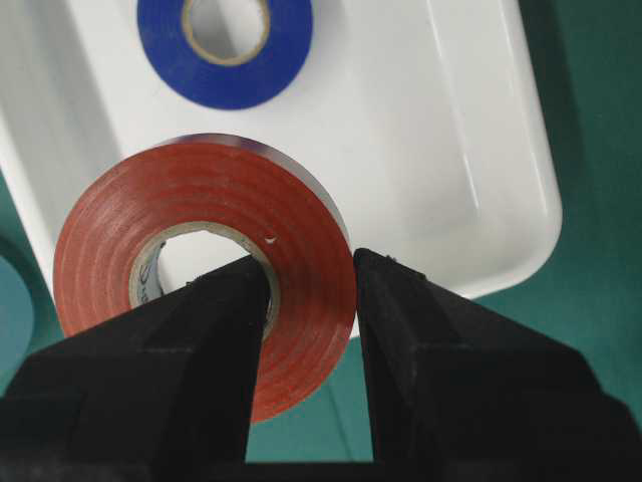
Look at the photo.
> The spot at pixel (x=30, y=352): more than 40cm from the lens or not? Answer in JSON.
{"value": false}
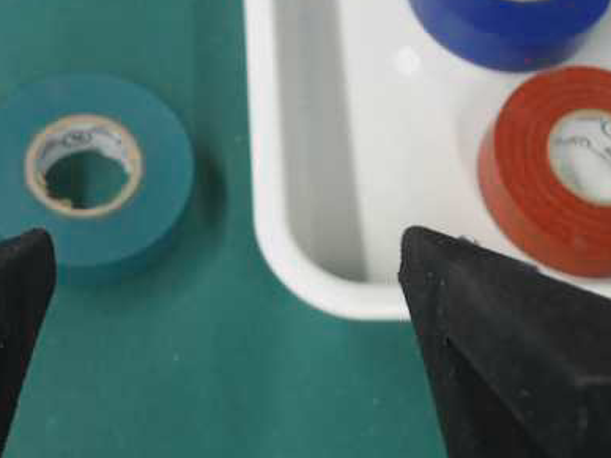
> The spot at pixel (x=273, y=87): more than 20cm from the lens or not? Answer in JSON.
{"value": true}
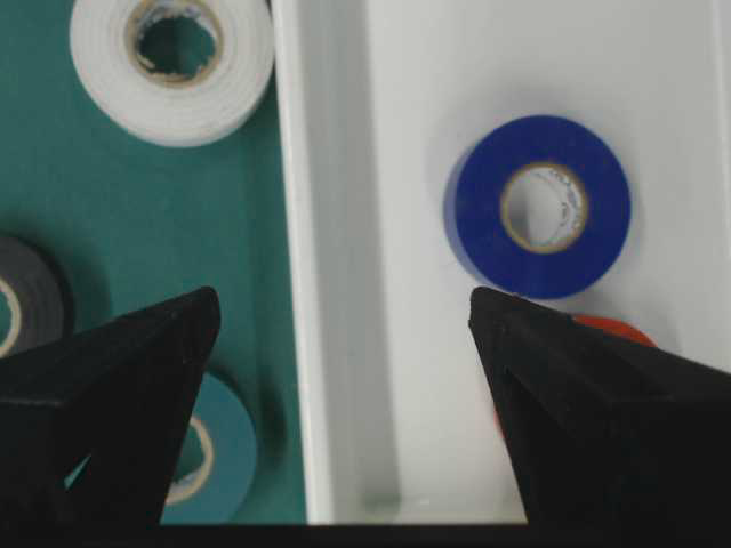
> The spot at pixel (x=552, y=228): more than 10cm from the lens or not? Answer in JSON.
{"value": true}
